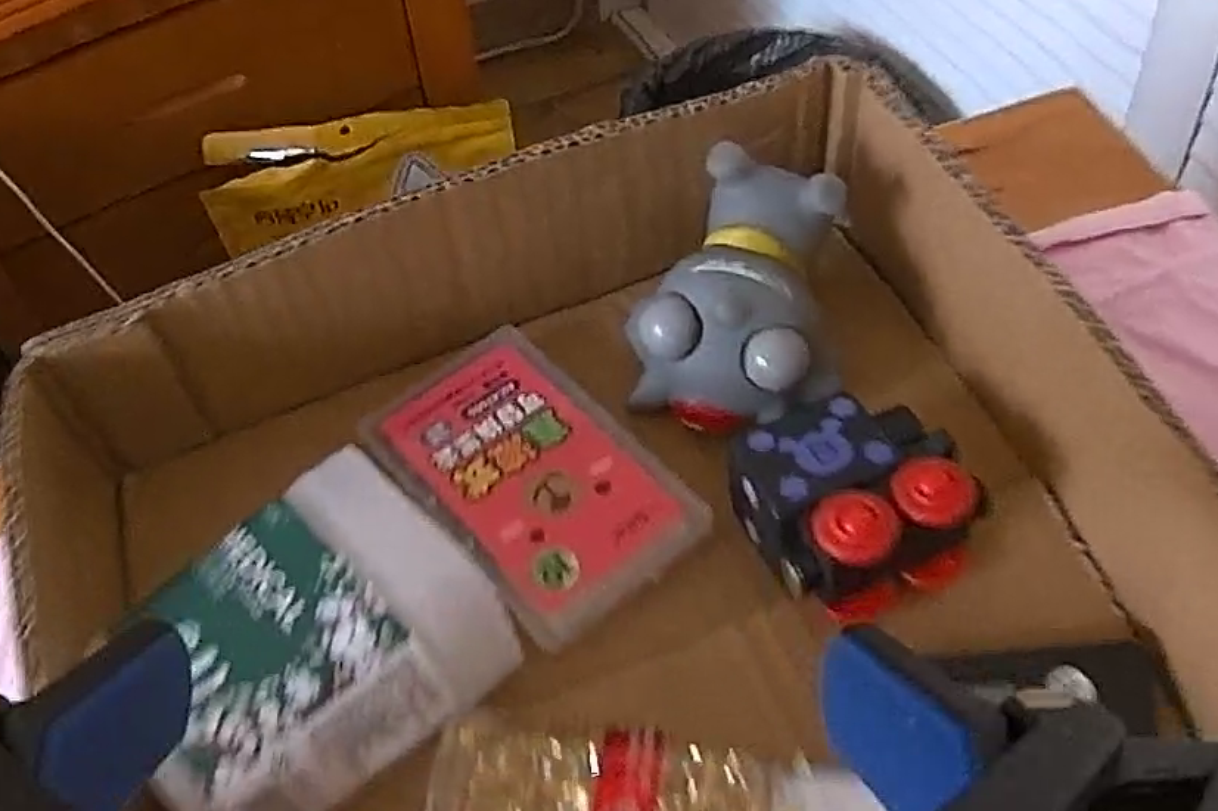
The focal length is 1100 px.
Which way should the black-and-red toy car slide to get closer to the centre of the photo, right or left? Left.
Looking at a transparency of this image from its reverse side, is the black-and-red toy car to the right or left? Left.
